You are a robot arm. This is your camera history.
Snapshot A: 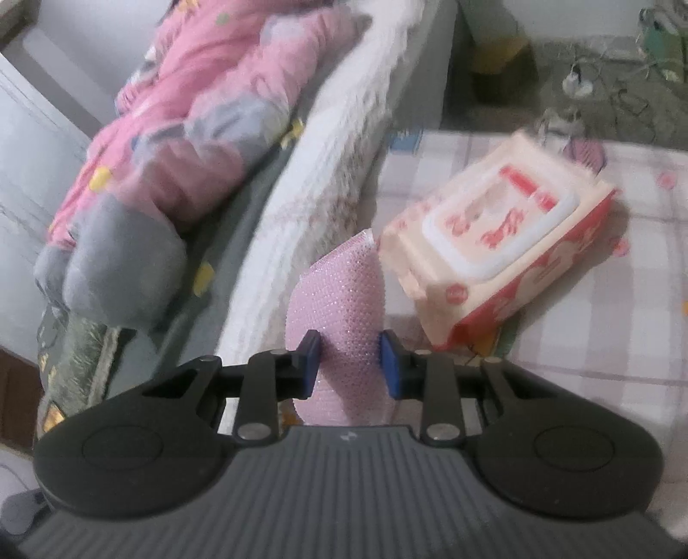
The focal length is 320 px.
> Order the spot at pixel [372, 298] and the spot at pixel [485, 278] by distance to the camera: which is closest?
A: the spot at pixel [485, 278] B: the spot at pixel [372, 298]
B: the spot at pixel [372, 298]
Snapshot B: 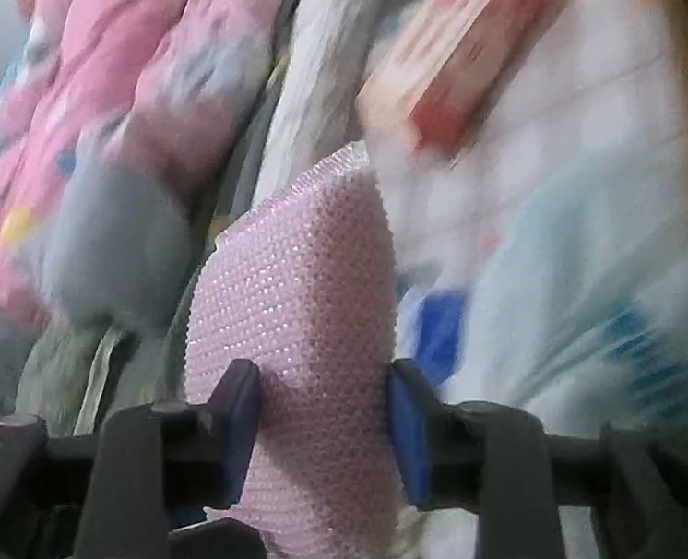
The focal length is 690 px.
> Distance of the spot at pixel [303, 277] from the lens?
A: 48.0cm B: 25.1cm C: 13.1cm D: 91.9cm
C: 13.1cm
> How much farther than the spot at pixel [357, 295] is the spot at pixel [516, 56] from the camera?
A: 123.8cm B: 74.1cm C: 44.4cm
C: 44.4cm
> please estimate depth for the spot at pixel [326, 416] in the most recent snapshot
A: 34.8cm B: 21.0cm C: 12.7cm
C: 12.7cm
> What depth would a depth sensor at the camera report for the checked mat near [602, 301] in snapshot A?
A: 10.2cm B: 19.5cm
B: 19.5cm
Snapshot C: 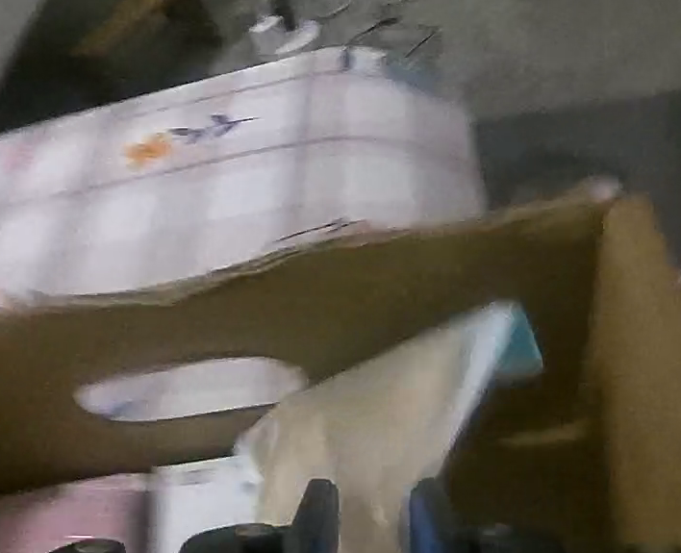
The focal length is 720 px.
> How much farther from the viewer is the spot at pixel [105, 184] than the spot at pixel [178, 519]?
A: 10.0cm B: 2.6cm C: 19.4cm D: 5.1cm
C: 19.4cm
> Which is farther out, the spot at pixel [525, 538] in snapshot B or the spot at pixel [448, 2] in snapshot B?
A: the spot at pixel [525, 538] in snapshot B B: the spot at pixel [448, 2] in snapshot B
B: the spot at pixel [448, 2] in snapshot B
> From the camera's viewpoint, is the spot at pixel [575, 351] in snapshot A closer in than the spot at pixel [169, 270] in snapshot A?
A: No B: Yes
B: Yes
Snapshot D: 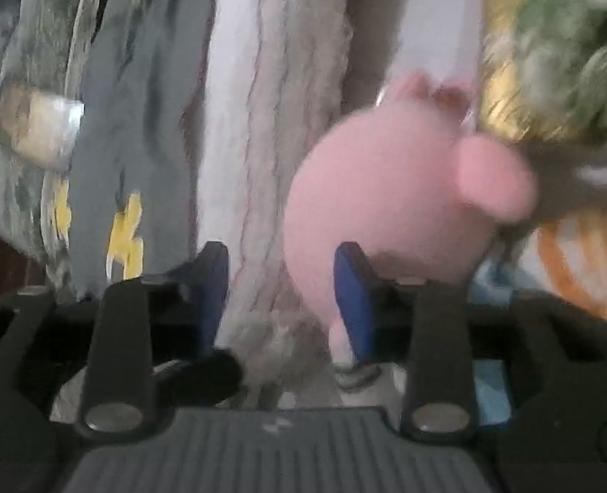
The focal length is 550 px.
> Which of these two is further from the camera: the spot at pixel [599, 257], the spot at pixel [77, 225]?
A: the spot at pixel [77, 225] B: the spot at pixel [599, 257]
A: the spot at pixel [77, 225]
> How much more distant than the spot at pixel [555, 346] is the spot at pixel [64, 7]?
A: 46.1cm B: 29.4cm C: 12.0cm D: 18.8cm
A: 46.1cm
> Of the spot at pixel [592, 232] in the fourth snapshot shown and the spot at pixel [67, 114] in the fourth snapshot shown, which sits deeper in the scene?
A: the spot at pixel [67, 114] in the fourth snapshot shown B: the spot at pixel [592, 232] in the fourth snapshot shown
A: the spot at pixel [67, 114] in the fourth snapshot shown
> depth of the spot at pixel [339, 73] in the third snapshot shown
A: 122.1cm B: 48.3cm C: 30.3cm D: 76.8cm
B: 48.3cm
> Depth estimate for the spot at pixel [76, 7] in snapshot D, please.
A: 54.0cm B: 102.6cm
A: 54.0cm
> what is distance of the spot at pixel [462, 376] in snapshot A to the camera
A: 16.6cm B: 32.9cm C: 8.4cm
C: 8.4cm
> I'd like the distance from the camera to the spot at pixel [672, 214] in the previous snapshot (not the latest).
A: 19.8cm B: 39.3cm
B: 39.3cm
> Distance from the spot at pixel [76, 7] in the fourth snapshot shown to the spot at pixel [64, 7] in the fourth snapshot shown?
1.4cm
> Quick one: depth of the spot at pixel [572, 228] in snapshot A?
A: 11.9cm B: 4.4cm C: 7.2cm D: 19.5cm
D: 19.5cm
